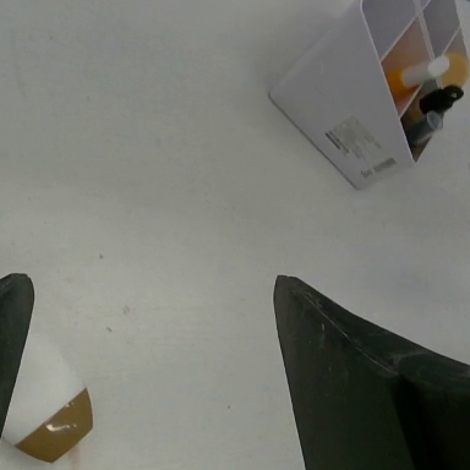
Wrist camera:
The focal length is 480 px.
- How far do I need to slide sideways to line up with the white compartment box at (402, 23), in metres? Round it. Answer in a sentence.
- With respect to the gripper tips, the lateral displacement of the white compartment box is 0.22 metres to the right.
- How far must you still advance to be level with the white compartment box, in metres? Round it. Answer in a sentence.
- The gripper's remaining advance to be level with the white compartment box is 0.34 metres.
